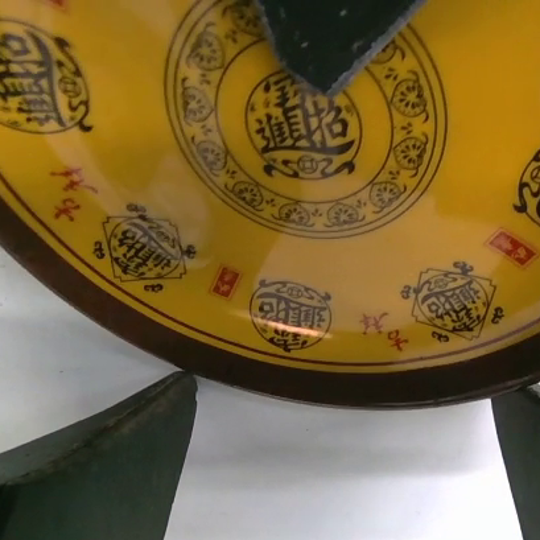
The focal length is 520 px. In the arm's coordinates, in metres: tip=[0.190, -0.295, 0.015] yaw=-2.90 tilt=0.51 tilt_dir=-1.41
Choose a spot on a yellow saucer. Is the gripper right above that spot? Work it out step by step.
Yellow saucer: at (444, 231)
Where the gripper would land: (341, 382)
Offset right in the picture ≈ 0.025 m
Offset up in the picture ≈ 0.045 m
Picture right, in the arm's axes = (cos(yaw), sin(yaw)) = (cos(-2.90), sin(-2.90)) = (-0.971, -0.239)
Picture up, in the arm's axes = (-sin(yaw), cos(yaw)) = (0.239, -0.971)
Move = offset right × picture right + offset up × picture up = 0.025 × (-0.971, -0.239) + 0.045 × (0.239, -0.971) = (-0.014, -0.050) m
Target = tip + move = (0.190, -0.295) + (-0.014, -0.050) = (0.176, -0.345) m
Distance to move = √((-0.014)² + (-0.050)²) = 0.052 m
Lined up (within 0.02 m)? 0.052 ≥ 0.02, so no
